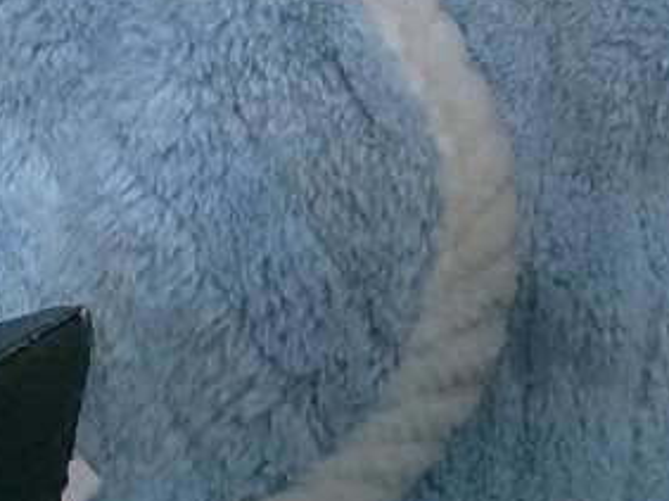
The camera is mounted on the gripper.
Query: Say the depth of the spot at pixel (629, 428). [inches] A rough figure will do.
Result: It's 3 in away.
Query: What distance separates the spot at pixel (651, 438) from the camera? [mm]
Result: 88 mm from the camera.
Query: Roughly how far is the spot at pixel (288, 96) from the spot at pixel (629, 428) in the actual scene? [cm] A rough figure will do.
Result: Best guess: 5 cm.
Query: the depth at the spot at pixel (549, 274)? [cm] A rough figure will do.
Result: Its depth is about 9 cm.
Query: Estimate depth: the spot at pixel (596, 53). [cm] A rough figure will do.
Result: Somewhere near 9 cm.
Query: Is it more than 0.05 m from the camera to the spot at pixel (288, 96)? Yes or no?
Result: yes
